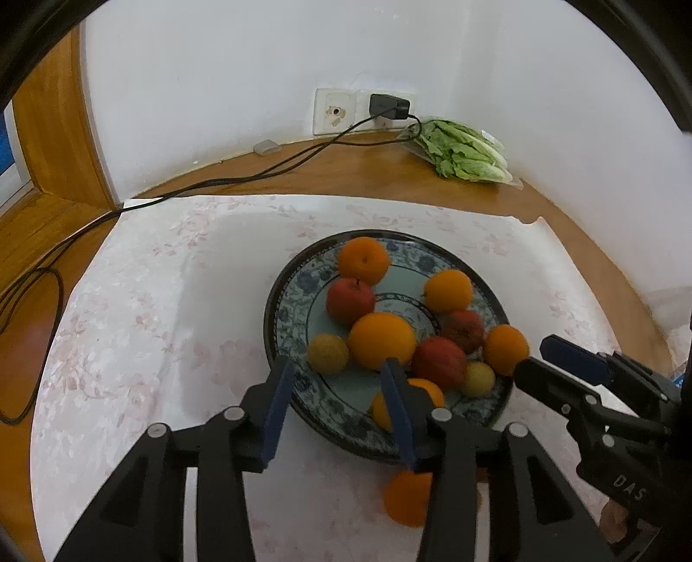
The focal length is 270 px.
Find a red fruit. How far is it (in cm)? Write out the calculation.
Position in the image: (349, 297)
Edge pixels: (328, 313), (369, 286)
Apparent size = sqrt((369 - 328)**2 + (313 - 286)**2) = 49 px
Actual size ~ 3.0 cm
Depth = focal length * actual size / apparent size = 270 * 3.0 / 49 = 16.5 cm
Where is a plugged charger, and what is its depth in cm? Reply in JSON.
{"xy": [388, 106], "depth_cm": 37.4}
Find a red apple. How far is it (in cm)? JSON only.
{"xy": [462, 327], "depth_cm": 15.0}
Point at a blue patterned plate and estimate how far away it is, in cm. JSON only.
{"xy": [335, 404], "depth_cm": 13.7}
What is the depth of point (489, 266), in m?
0.24
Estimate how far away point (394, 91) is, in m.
0.41
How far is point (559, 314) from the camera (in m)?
0.21
